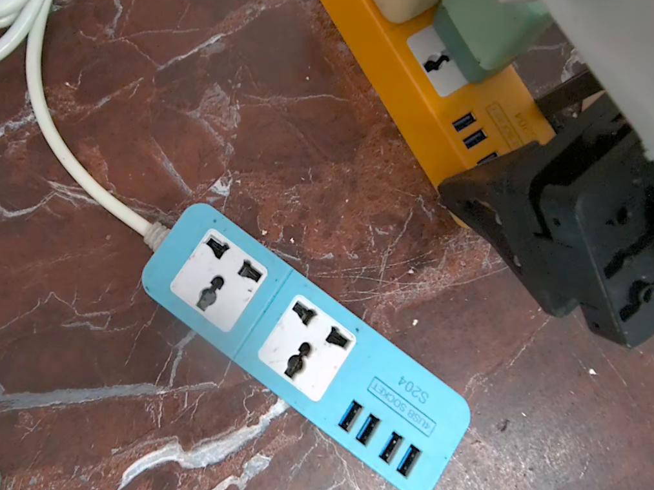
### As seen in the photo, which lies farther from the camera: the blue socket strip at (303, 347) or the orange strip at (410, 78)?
orange strip

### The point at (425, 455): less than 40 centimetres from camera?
yes

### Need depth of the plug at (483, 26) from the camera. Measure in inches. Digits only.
8.8

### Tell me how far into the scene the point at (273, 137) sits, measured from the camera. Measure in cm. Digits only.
24.5

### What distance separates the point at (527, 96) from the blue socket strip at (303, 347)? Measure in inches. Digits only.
6.5

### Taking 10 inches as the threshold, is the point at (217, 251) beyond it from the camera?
no

